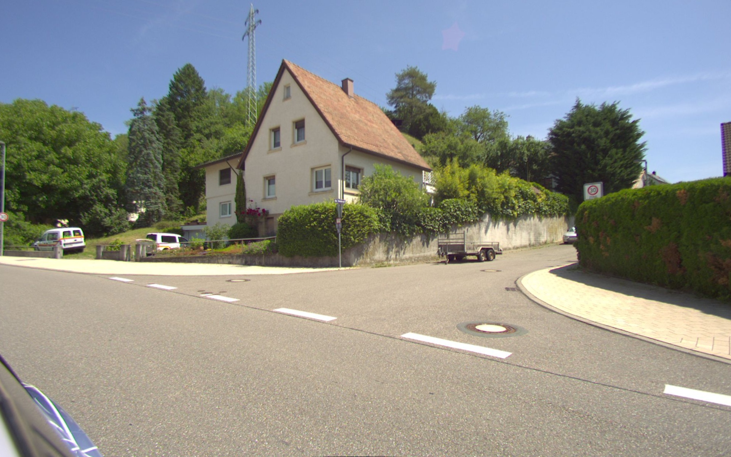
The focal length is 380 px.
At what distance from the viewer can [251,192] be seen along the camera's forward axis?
23.7 metres

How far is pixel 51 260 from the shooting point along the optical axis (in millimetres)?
23044

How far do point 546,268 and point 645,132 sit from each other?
90.5 feet

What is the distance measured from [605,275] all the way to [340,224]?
946cm

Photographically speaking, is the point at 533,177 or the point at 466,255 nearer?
the point at 466,255

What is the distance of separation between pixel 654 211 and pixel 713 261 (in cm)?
180

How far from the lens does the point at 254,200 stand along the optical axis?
23.5 meters

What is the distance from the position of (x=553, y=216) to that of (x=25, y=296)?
3108 cm

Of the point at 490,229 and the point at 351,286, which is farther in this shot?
the point at 490,229

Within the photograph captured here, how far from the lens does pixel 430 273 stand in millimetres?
13783

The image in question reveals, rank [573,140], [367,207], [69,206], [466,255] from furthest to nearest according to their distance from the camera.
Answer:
[69,206] → [573,140] → [466,255] → [367,207]

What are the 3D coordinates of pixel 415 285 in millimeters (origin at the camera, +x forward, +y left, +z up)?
(10640, -1550, -1584)

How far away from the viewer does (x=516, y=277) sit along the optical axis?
12.3 m

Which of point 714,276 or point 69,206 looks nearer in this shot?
point 714,276

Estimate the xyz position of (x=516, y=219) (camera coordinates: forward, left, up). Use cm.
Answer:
(2596, -1069, 52)

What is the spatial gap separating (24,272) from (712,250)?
23.7 meters

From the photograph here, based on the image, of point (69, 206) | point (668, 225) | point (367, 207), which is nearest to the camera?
point (668, 225)

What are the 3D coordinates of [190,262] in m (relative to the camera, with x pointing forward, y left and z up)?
(18.33, 8.17, -1.65)

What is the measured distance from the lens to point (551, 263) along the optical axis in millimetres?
16704

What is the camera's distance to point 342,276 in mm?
13464

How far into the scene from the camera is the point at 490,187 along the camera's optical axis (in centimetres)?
2366

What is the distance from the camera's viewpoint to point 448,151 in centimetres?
4127

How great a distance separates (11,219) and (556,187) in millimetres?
50219
